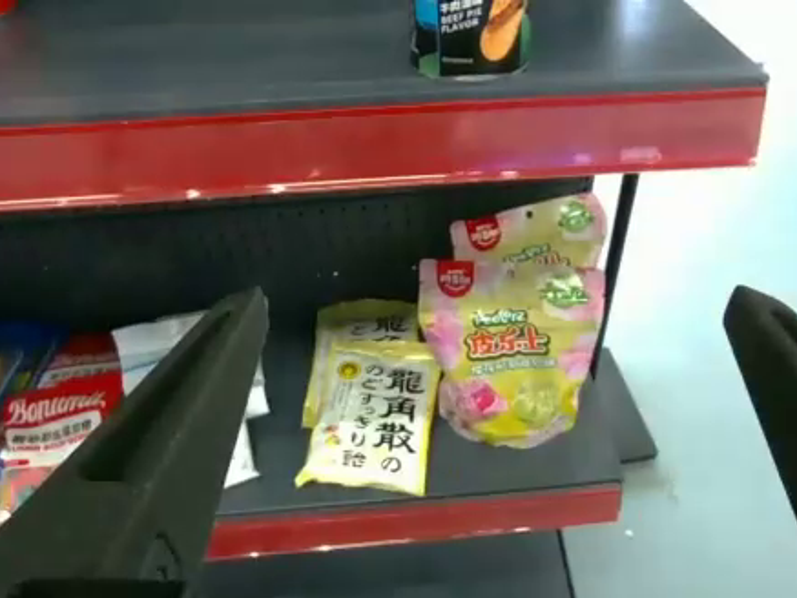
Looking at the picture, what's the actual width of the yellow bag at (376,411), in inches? About 4.6 in, judging by the image.
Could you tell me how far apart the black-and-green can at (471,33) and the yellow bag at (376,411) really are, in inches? About 17.1 in, straight-line.
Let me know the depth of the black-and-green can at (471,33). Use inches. The black-and-green can at (471,33) sits about 11.3 in away.
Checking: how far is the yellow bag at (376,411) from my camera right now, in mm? It's roughly 643 mm from the lens.
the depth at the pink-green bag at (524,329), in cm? Close to 55.7 cm.
